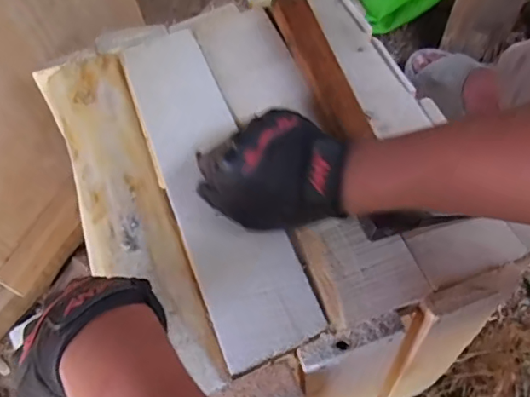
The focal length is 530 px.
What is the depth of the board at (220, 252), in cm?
52.7
